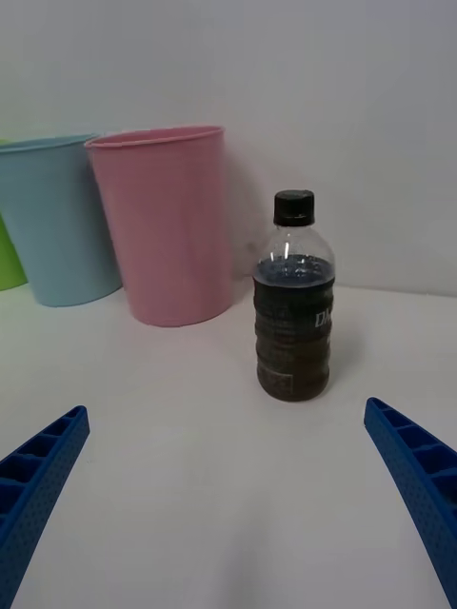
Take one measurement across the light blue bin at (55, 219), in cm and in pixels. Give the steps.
Physical size ≈ 26.8 cm
Opposite edges: (41, 138), (70, 305)
Size in pixels = √((70 − 41)² + (305 − 138)²) = 169 px
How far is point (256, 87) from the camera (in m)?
0.458
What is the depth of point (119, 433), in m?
0.328
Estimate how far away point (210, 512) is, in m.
0.257
